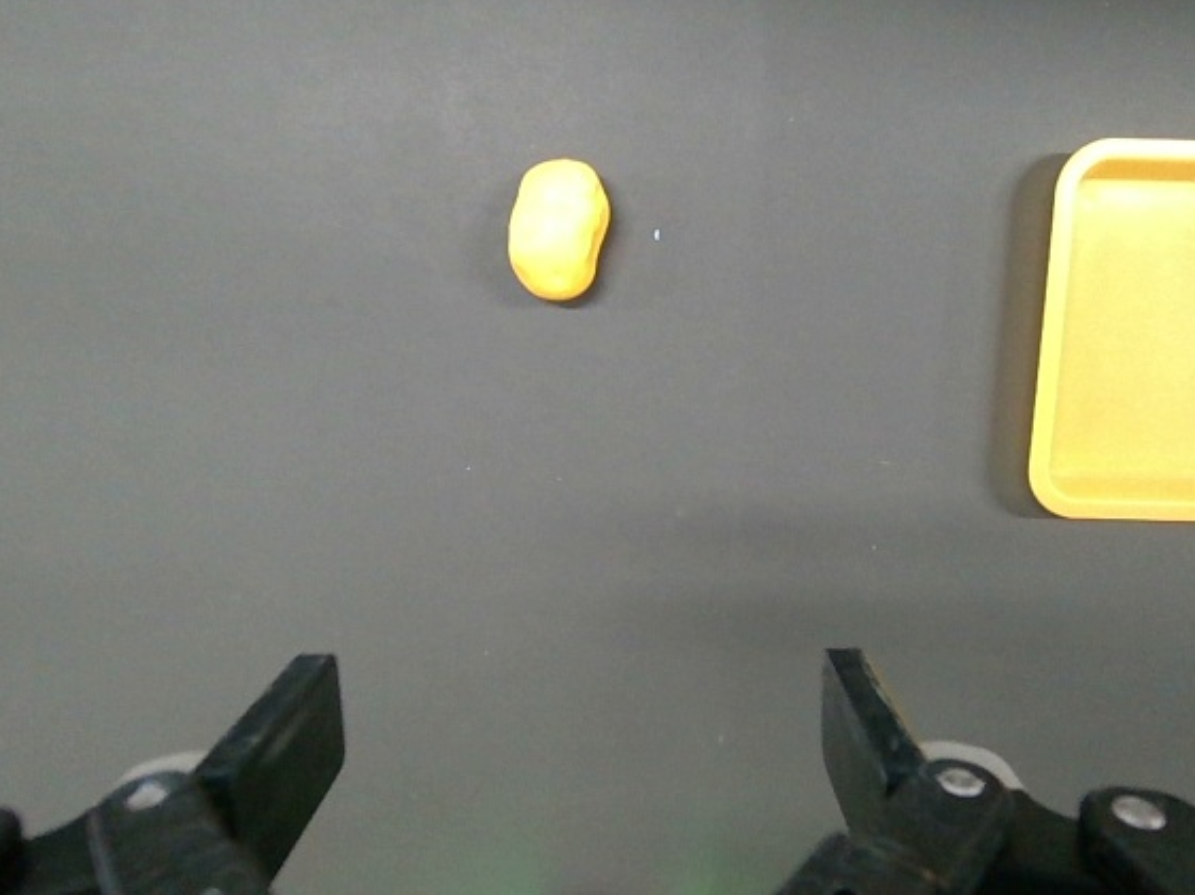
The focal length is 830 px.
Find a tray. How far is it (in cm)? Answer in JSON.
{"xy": [1174, 332], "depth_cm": 58.8}
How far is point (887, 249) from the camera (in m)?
0.586
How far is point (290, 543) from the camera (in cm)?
62.0
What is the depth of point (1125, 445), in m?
0.598
